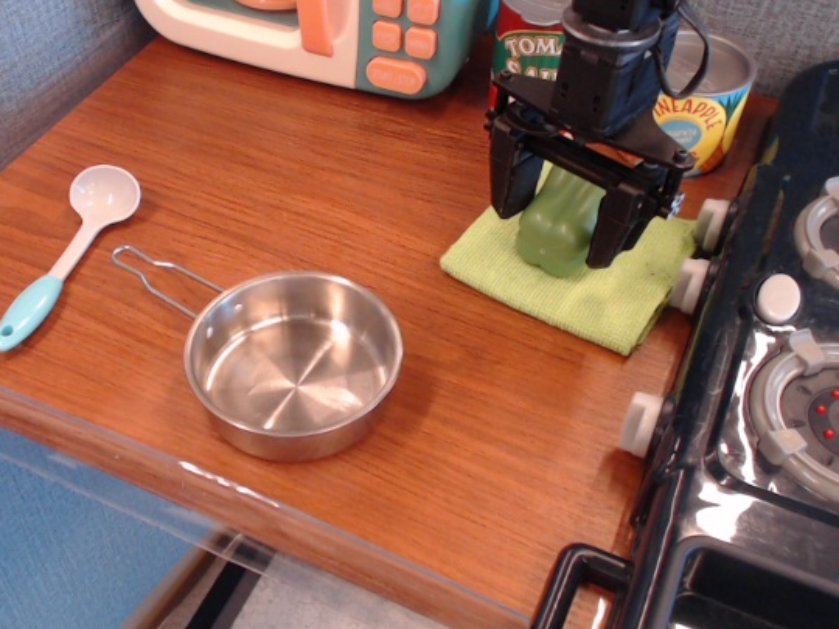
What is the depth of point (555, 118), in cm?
41.9
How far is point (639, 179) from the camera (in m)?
0.409
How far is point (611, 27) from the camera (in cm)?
37.8
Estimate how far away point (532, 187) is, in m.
0.475
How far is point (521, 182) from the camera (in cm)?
46.3
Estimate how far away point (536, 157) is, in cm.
46.2
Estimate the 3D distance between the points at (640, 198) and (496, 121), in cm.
7.9
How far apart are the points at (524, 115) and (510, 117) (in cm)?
0.7
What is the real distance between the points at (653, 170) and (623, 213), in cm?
2.2
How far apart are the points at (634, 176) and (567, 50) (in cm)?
6.2
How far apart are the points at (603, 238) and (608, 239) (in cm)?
0.2
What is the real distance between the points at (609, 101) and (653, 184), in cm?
4.1
